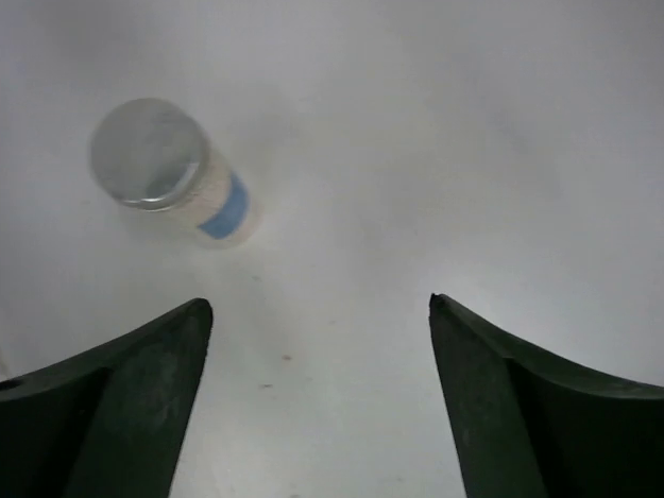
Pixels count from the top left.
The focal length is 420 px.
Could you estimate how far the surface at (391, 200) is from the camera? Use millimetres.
358 mm
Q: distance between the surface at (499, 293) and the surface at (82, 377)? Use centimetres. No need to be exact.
32 cm
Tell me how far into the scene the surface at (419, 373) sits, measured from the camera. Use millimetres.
335 mm
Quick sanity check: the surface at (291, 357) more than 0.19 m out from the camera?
yes
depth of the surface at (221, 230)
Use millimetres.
296 mm
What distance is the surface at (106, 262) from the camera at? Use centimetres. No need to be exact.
35 cm
